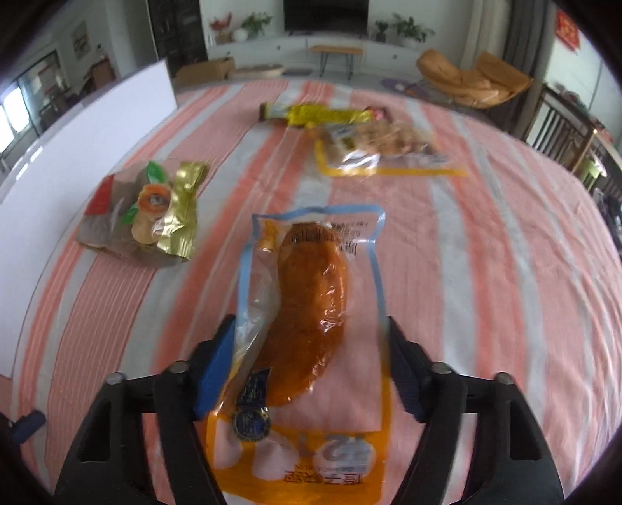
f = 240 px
In terms of distance to the camera, between the yellow packet located at (323, 115) and the surface at (295, 386) the larger belongs to the yellow packet located at (323, 115).
Weighing the surface at (402, 131) against the surface at (142, 103) for camera distance, the nearer is the surface at (402, 131).
Ranking the surface at (361, 328) and the surface at (430, 161) by depth, the farther comes out as the surface at (430, 161).
Relative to the camera, the surface at (468, 315) sits at a depth of 12 centimeters.
